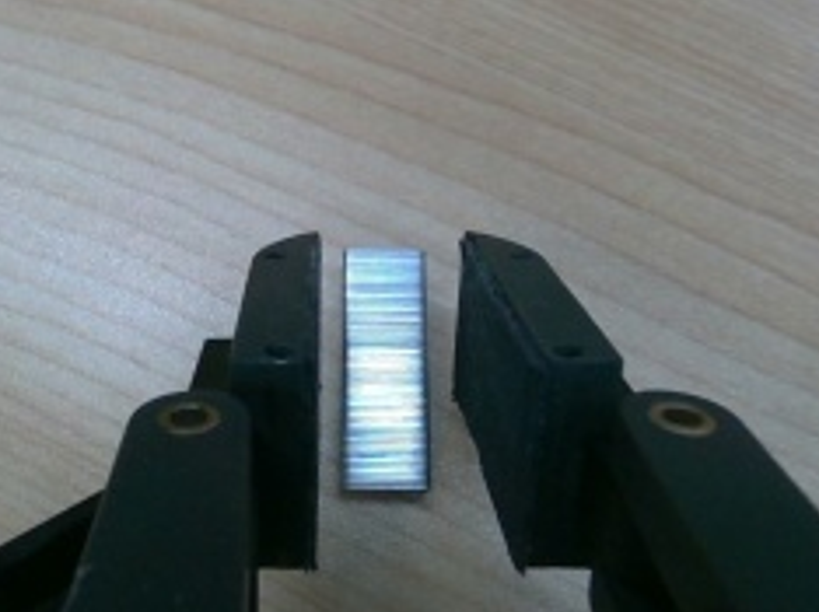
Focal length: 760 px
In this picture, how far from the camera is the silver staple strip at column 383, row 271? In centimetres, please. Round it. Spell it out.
ten centimetres
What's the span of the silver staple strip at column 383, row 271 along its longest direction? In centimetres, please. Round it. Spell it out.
three centimetres
